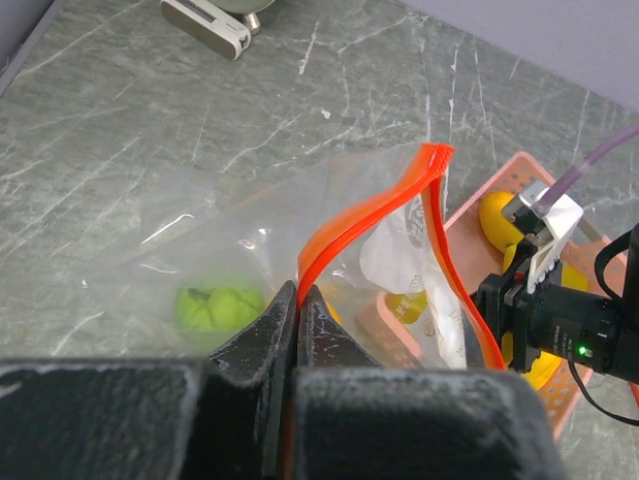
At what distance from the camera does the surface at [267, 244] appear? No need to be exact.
about 43 centimeters
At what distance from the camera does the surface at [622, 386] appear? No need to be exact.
about 51 centimeters
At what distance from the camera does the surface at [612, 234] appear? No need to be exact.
about 61 centimeters
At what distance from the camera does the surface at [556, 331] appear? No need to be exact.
about 31 centimeters
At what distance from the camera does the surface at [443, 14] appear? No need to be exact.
about 65 centimeters
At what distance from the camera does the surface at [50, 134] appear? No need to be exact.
about 40 centimeters
